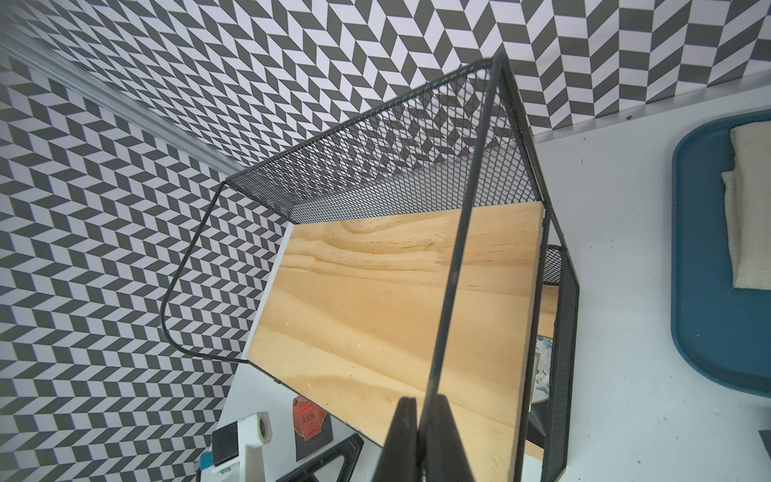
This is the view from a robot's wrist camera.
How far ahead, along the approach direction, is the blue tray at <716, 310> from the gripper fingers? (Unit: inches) approx. 4.7 in
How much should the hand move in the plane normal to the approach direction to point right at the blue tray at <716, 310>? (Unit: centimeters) 26.1 cm to the right / 5.5 cm down
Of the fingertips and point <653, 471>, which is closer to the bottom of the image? point <653, 471>
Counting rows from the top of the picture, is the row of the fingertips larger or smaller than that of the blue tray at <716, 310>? larger
